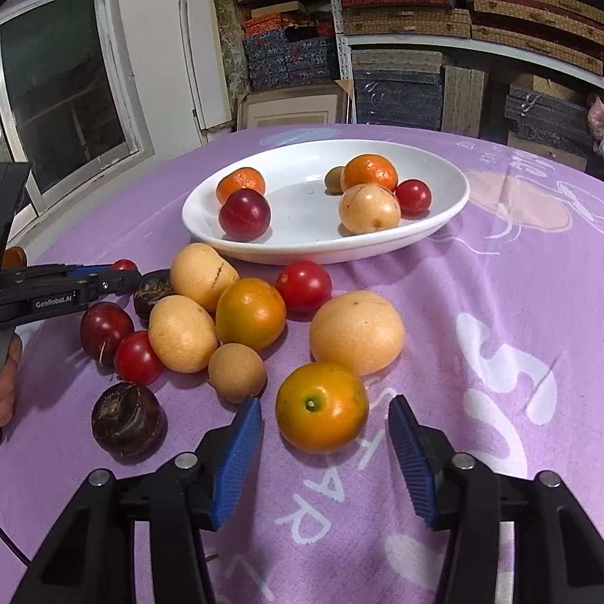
the depth move for the plate at (304, 216) to reach the pale yellow fruit at (357, 330), relative to the camera, is closer
the location of the tomato at (321, 402) relative to the plate at (304, 216), in camera left/right, up/down, forward/back: 0.016 m to the right, 0.124 m down and 0.149 m back
the tomato at (321, 402) is the destination; in depth from the camera, the big orange mandarin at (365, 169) goes closer
In this shot, the vertical image direction of the big orange mandarin with respect to the pale yellow fruit at (357, 330) is up.
